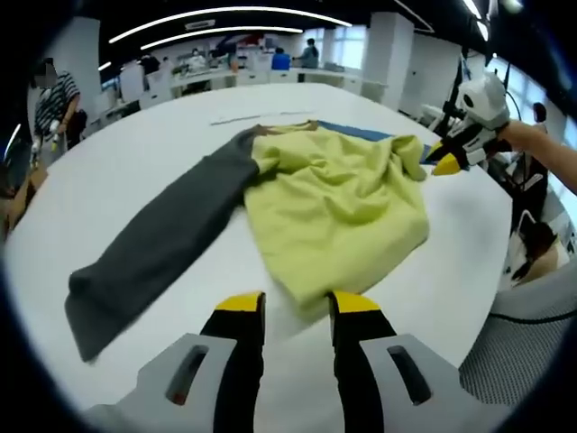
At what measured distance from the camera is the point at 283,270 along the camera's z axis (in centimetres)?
14.8

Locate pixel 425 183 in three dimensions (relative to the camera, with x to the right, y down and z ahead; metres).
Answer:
(0.221, -0.049, 0.271)

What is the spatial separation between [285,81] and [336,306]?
8.422 ft

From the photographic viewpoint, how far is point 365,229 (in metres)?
0.175

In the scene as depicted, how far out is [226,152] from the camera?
10.71 inches

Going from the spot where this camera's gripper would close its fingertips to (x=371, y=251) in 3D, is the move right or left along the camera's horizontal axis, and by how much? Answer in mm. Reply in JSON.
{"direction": "right", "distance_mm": 67}

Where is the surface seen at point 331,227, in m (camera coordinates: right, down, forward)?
(0.035, 0.015, 0.187)

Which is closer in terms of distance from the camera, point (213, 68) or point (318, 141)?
point (318, 141)

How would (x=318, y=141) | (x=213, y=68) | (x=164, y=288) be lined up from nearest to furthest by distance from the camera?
(x=164, y=288)
(x=318, y=141)
(x=213, y=68)

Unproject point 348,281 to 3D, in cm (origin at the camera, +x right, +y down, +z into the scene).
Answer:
(4.0, 5.2, 13.4)

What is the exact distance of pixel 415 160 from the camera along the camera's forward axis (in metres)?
0.252

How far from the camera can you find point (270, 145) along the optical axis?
0.232m

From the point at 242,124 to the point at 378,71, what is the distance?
4373 millimetres

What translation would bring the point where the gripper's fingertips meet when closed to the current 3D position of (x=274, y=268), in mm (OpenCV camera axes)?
(-15, -5, 28)

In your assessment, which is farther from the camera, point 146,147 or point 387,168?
point 146,147

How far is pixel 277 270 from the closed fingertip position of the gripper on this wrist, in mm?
28

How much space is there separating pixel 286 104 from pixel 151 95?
78.33 inches

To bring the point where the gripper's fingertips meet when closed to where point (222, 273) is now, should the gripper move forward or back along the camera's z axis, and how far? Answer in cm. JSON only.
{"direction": "forward", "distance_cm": 2.3}

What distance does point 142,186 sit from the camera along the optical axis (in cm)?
22.0

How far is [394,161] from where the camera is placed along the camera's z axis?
0.248m

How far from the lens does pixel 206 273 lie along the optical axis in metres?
0.145

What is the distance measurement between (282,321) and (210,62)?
6.082 m

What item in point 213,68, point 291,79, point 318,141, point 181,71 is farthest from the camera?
point 213,68

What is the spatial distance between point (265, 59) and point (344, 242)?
8.393 ft

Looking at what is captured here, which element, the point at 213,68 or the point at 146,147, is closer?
the point at 146,147

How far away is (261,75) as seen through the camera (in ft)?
6.031

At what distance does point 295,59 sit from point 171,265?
16.276 ft
